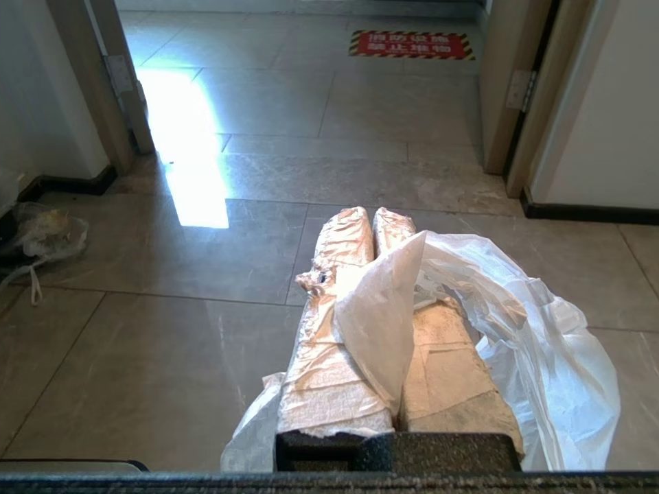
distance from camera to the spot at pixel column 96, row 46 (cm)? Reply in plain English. Looking through the camera, the spot at pixel column 96, row 46 is about 118.4cm away.
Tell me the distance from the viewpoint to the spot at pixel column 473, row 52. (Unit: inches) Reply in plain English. The depth of the spot at pixel column 473, row 52 is 85.9in.
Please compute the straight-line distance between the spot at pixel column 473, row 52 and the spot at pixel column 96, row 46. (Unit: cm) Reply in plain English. Straight-line distance, the spot at pixel column 473, row 52 to the spot at pixel column 96, row 46: 171.2cm.
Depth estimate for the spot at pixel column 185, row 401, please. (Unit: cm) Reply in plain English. The z-distance from the camera to the spot at pixel column 185, row 401 is 80.5cm.
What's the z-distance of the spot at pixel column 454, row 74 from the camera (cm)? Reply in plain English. The depth of the spot at pixel column 454, row 74 is 198.0cm.
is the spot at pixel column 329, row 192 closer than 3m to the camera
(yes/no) Yes.
